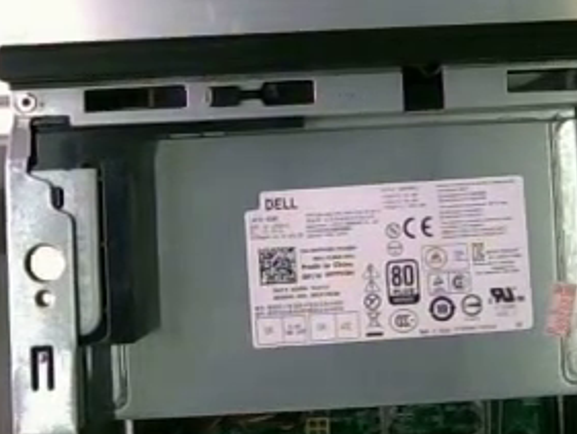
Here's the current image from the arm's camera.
- what is distance of the point at (x=72, y=414) to the camera
- Approx. 21.1 cm.
- Tell me how far into the scene the point at (x=450, y=344) sits, measured from the camera.
- Approx. 22.3 cm.
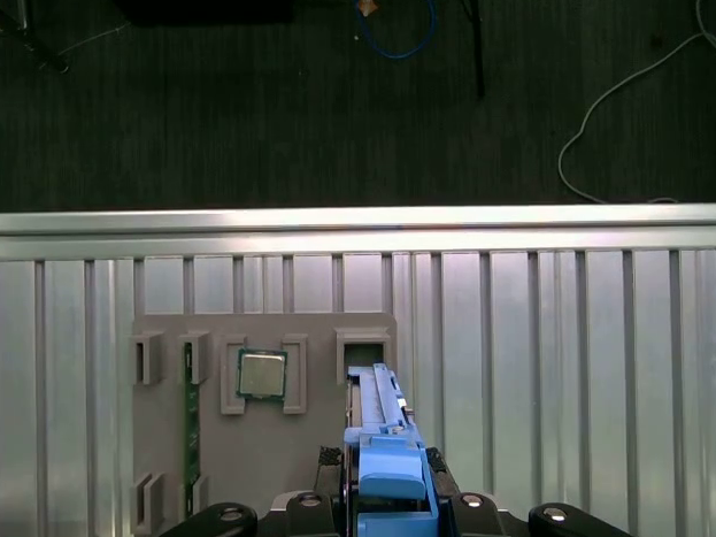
- what is distance of the point at (x=579, y=145) to the camera
- Approx. 121.4 cm.
- Tell me how far into the scene the point at (x=425, y=93) sits, measured from the camera.
- Approx. 120.3 cm.
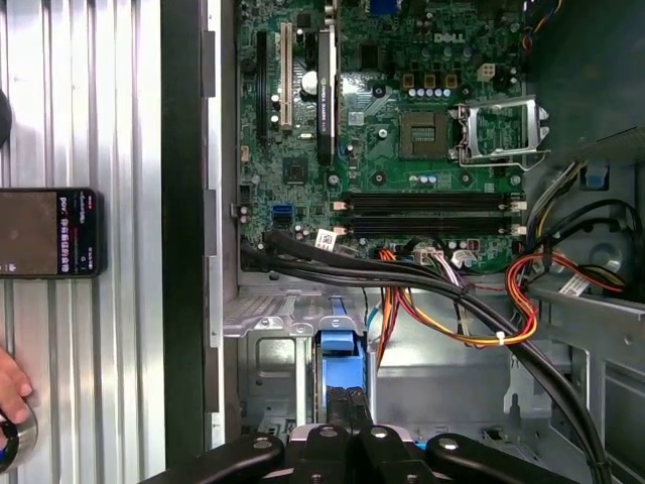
- what is distance of the point at (x=272, y=24) to the camera
- Approx. 33.8 cm.
- Tell me how far into the scene the point at (x=152, y=440) sits, measured from the camera.
- Approx. 36.1 cm.
